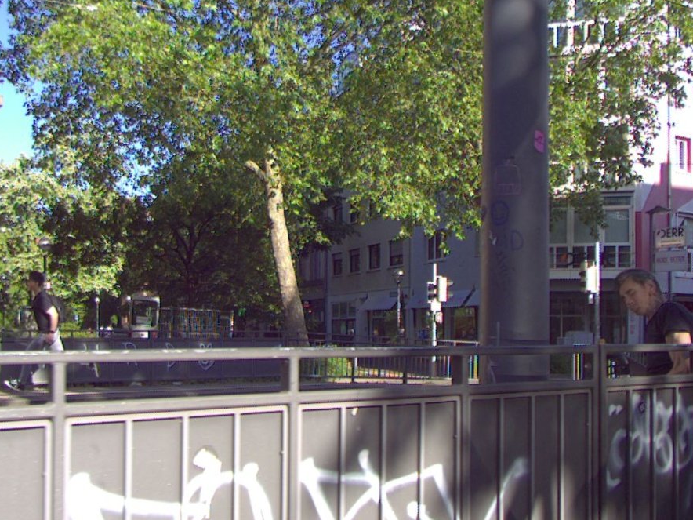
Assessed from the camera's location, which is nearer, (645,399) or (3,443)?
(645,399)

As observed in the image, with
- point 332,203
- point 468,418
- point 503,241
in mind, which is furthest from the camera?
point 332,203

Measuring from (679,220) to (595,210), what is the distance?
3.85 meters

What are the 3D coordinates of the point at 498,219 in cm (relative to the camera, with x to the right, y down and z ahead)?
(58, -15, 311)

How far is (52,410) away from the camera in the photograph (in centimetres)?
1000

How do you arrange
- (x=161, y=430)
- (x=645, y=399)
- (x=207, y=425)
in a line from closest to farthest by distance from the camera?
(x=645, y=399) < (x=161, y=430) < (x=207, y=425)

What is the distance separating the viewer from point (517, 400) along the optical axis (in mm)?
2867

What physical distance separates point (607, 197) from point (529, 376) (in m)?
32.2

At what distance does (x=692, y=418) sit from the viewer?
3.54m

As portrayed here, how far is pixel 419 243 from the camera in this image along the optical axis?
41.2m

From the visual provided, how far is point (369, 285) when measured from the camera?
46.5 metres

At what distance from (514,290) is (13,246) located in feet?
226

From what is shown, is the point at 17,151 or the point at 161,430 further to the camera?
the point at 17,151

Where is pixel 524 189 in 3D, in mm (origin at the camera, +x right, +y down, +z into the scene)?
(687, -263, 3161)

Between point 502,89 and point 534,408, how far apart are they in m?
1.18

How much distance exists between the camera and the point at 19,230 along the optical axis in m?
61.8

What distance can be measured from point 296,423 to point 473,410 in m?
7.33

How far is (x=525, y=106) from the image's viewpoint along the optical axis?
3.17 metres

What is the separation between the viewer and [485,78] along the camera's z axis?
3133mm

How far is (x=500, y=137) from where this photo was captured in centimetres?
313

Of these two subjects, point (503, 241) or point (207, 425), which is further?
point (207, 425)

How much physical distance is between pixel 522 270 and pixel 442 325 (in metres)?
36.2

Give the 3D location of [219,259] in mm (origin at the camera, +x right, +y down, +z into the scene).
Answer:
(-5076, -45, 30278)
